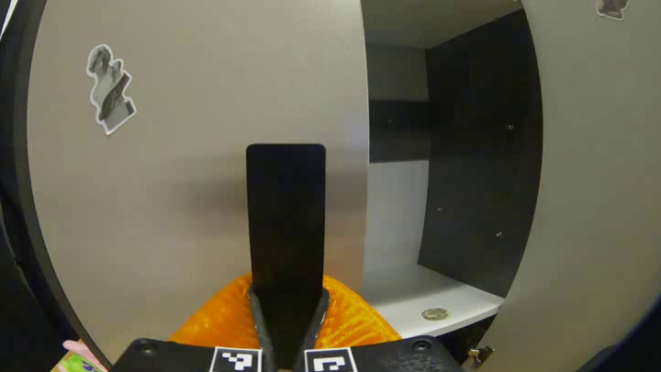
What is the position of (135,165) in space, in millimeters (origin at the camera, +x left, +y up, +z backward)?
(124, 11, -159)

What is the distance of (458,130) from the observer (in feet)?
1.347

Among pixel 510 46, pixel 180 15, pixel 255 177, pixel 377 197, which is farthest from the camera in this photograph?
pixel 377 197

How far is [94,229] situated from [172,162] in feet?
0.287

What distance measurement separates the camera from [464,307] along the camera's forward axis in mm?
327

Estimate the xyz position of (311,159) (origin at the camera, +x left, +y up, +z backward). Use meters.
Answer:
(0.007, 0.012, -0.115)

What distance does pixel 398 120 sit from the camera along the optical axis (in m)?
0.480

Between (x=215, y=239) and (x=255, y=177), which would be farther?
(x=215, y=239)

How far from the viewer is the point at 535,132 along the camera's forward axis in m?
0.260

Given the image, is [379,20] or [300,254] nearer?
[300,254]

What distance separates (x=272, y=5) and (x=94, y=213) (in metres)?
0.208

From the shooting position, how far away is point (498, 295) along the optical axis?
321 mm

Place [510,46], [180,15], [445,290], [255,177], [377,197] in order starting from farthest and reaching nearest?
1. [377,197]
2. [445,290]
3. [510,46]
4. [180,15]
5. [255,177]

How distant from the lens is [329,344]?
0.285ft

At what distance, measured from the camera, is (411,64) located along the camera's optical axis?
0.461 meters

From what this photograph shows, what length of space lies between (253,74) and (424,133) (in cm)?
39.2

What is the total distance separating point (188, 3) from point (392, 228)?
1.594ft

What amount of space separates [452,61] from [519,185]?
0.239 metres

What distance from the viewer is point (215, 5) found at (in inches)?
5.86

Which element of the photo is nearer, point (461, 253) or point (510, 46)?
point (510, 46)

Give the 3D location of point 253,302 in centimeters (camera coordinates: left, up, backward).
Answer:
(3.0, -5.7, -11.2)

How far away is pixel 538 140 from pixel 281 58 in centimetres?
27.7

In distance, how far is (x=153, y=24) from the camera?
0.140 meters
